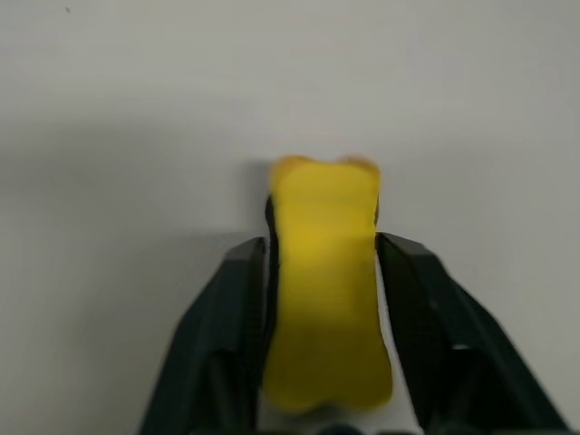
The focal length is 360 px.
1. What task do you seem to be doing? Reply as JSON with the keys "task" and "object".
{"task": "grasping or placing", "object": "small yellow object"}
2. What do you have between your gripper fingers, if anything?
A smooth yellow object with slightly flared, rounded ends is between my fingers.
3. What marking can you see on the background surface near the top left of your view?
There is a tiny dark speck on the otherwise plain surface.
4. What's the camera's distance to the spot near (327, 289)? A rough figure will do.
Around 9 centimeters.
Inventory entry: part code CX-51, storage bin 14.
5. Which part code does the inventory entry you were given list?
CX-51
